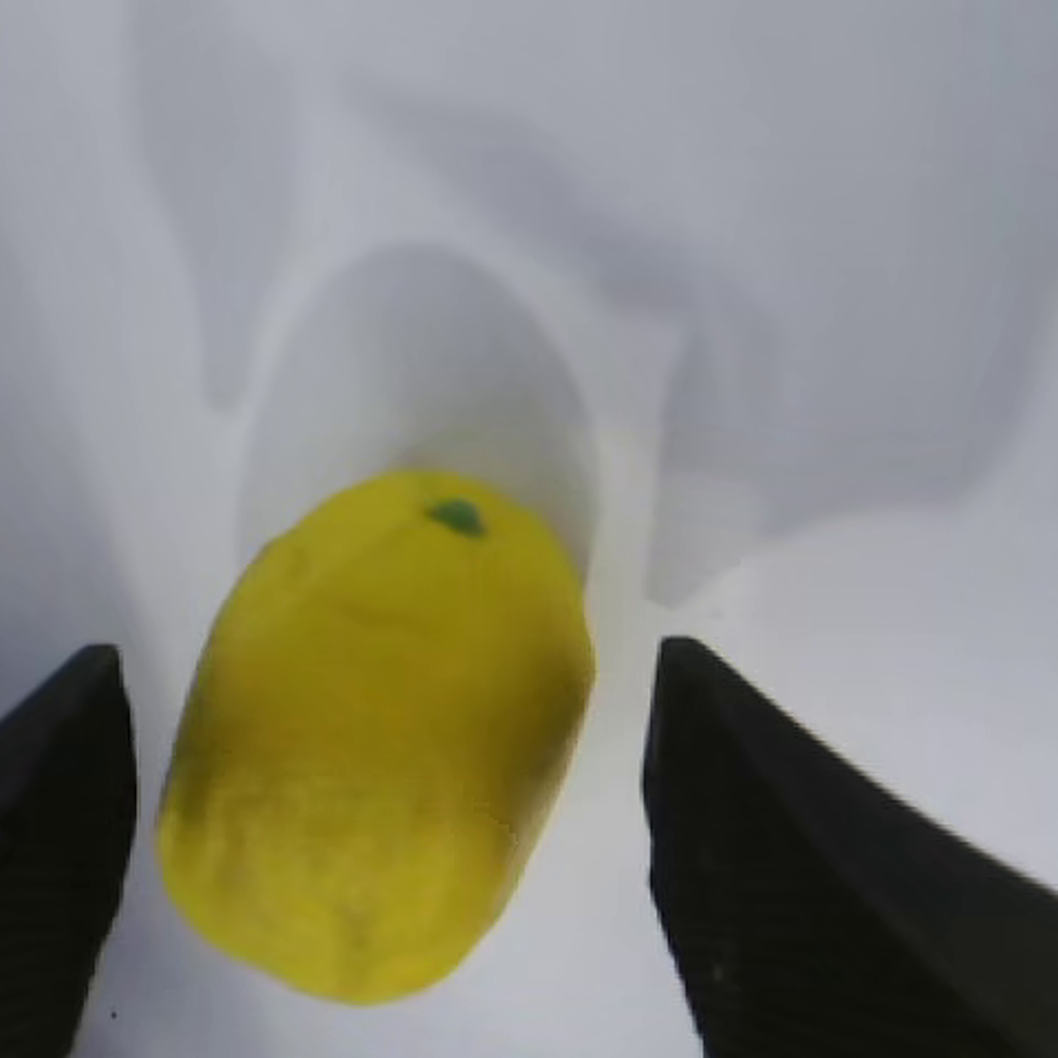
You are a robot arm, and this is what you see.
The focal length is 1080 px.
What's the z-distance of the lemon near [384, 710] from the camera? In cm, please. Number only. 11.4
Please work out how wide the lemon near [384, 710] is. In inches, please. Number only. 1.7
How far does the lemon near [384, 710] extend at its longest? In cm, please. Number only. 6.5
